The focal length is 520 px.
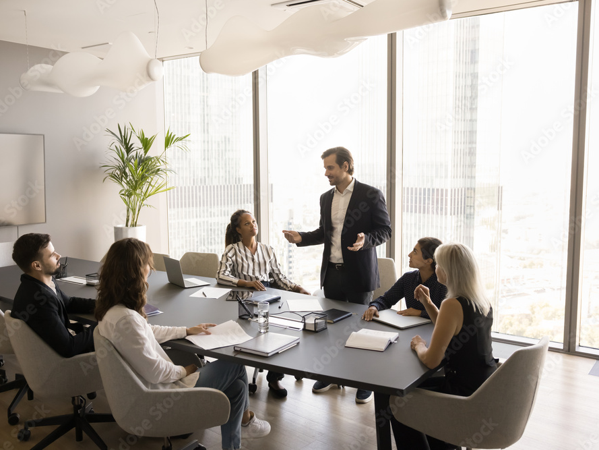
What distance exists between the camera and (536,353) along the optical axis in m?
2.18

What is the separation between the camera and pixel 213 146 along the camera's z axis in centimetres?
678

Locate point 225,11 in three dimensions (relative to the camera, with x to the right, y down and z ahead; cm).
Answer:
(-67, -193, 470)

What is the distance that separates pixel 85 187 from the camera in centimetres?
655

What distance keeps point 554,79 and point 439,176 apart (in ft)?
4.12

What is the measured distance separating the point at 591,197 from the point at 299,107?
122 inches

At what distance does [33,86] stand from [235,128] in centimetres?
270

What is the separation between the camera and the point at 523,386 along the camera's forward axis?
2.18m

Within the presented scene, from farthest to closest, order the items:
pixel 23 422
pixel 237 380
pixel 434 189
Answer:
pixel 434 189 > pixel 23 422 > pixel 237 380

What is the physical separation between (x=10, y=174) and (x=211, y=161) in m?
2.36

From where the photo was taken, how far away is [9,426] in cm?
330

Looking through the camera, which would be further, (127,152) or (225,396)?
(127,152)

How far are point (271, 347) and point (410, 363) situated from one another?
25.9 inches

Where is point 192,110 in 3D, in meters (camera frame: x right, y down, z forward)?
(-1.44, -1.53, 6.93)

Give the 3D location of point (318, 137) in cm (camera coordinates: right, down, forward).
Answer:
(21, -97, 580)

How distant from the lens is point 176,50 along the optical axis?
247 inches

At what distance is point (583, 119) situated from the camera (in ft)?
14.3

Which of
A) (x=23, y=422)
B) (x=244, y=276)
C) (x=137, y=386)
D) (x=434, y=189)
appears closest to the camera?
(x=137, y=386)

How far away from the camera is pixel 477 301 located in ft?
7.79

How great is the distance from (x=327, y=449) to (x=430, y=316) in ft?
3.27

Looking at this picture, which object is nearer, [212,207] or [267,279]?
[267,279]

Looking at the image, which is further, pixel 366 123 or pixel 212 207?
pixel 212 207

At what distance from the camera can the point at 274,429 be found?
10.7 ft
